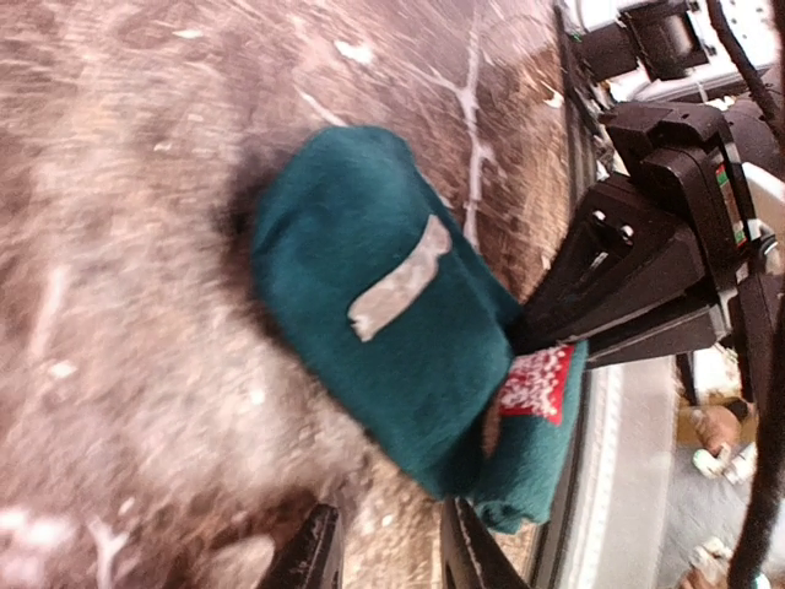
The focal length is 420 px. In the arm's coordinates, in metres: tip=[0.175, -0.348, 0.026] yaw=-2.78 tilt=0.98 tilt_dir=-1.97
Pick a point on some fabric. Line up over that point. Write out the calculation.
Fabric: at (372, 281)
Where the gripper would land: (347, 503)
Gap right in the image ≈ -0.004 m
Gap up in the image ≈ 0.056 m
Image right, in the arm's axes = (cos(yaw), sin(yaw)) = (cos(-2.78), sin(-2.78)) = (-0.935, -0.354)
Image up, in the arm's axes = (-sin(yaw), cos(yaw)) = (0.354, -0.935)
Move = gap right × image right + gap up × image up = -0.004 × (-0.935, -0.354) + 0.056 × (0.354, -0.935) = (0.024, -0.051) m
Goal = tip + move = (0.175, -0.348) + (0.024, -0.051) = (0.199, -0.399) m
Distance to move = √(0.024² + (-0.051)²) = 0.056 m
Already lined up (within 0.02 m)? 0.056 ≥ 0.02, so no
